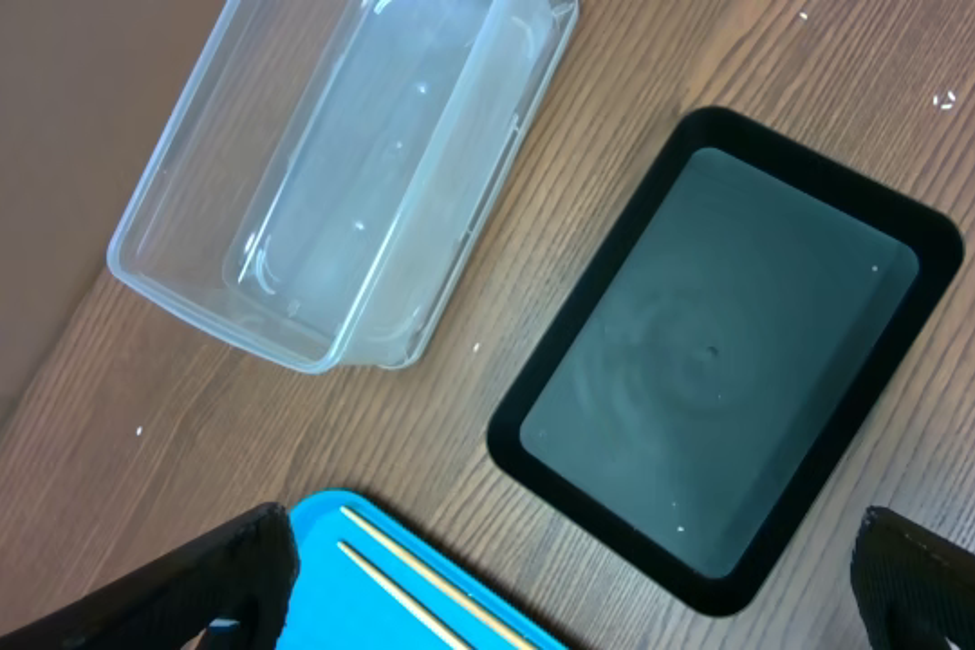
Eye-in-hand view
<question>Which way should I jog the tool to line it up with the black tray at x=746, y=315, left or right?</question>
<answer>right</answer>
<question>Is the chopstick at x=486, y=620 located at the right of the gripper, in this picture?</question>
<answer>no</answer>
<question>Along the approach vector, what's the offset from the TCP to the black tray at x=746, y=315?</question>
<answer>28.2 cm</answer>
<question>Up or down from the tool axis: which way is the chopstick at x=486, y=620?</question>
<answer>down</answer>
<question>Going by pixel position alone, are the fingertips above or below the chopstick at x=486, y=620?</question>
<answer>above</answer>
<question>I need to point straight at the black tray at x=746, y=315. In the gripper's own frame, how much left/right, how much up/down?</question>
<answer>11.4 cm right, 8.5 cm down</answer>
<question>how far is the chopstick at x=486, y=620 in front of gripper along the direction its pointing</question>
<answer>19.8 cm</answer>
